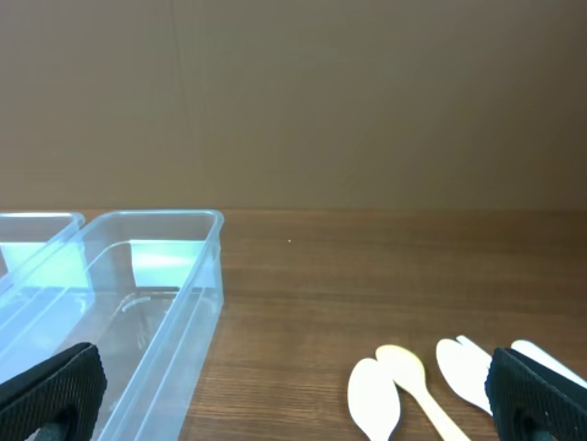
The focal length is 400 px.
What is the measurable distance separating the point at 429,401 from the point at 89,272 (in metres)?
0.330

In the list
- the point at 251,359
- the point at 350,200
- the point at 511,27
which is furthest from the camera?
the point at 350,200

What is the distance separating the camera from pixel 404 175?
0.590m

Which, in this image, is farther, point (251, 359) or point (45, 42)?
point (45, 42)

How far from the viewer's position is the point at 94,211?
660 millimetres

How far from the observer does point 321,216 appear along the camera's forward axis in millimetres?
600

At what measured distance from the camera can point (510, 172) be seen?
570 millimetres

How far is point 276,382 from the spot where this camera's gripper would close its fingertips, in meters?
0.245

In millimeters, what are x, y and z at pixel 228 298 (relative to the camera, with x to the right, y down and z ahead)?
(-70, 83, 425)

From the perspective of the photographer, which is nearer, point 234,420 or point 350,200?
point 234,420

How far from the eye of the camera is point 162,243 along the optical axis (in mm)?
409

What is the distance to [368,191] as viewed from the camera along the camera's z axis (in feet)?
1.991

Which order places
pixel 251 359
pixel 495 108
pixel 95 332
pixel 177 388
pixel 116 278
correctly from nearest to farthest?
1. pixel 177 388
2. pixel 251 359
3. pixel 95 332
4. pixel 116 278
5. pixel 495 108

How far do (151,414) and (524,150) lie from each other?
1.847 ft

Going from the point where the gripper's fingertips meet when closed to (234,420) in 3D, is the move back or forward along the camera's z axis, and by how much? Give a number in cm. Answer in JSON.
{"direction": "forward", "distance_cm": 19.4}

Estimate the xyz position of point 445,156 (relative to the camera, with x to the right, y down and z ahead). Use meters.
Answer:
(0.220, -0.092, 0.570)

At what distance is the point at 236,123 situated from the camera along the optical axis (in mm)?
579

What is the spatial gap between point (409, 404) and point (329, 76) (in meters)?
0.412

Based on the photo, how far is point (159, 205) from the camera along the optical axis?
65.8 centimetres

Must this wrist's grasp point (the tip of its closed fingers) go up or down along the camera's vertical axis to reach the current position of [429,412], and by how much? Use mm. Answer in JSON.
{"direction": "down", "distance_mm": 105}

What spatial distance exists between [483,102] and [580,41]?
4.98 inches

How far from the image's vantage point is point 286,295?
0.426m

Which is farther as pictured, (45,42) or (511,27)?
(45,42)

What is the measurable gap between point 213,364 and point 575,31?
565 mm

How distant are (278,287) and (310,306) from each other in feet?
0.164

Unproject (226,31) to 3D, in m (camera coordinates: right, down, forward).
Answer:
(-0.088, -0.250, 0.523)

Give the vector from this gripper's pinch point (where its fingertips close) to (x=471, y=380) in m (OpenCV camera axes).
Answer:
(0.137, 0.088, 0.208)
